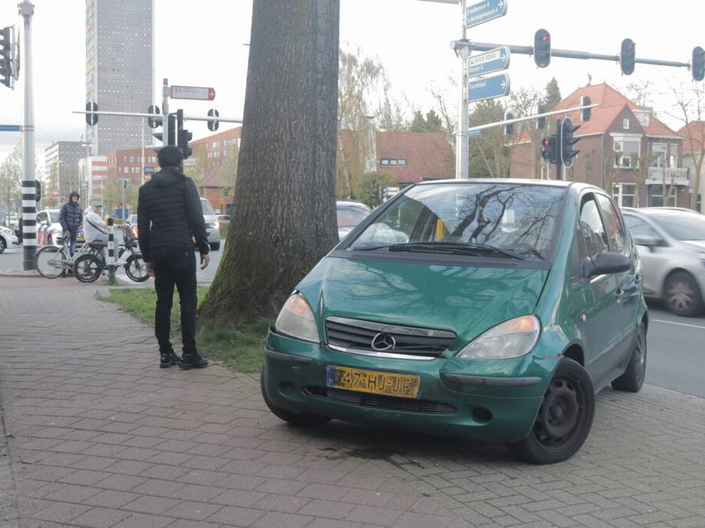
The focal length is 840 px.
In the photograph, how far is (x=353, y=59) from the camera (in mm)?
52228

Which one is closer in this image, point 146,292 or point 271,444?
point 271,444

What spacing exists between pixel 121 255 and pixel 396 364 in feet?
45.5

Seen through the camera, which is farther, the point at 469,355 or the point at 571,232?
the point at 571,232

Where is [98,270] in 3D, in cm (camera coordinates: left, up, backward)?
(498, -14, -1648)

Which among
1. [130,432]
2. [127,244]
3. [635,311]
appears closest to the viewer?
[130,432]

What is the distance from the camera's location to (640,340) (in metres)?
6.94

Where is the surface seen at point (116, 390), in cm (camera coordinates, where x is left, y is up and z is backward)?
(176, -94, -625)

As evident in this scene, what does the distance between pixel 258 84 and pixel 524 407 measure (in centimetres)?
485

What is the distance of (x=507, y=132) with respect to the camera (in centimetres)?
3647

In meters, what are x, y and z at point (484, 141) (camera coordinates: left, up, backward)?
(-7.97, 7.41, -51.30)

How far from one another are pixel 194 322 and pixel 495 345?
11.0ft

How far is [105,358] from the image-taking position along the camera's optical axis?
759cm

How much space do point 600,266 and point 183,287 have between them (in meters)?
3.44

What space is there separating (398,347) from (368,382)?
0.25m

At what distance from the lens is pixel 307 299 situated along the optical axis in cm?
496

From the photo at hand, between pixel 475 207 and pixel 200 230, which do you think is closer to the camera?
pixel 475 207

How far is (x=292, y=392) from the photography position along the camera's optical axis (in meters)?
4.85

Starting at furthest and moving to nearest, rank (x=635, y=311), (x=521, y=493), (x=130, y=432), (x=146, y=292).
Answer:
(x=146, y=292)
(x=635, y=311)
(x=130, y=432)
(x=521, y=493)

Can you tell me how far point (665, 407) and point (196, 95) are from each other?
1378 centimetres

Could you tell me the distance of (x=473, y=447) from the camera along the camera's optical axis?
196 inches

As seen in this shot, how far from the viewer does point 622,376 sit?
6797mm

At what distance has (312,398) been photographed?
4.77 m
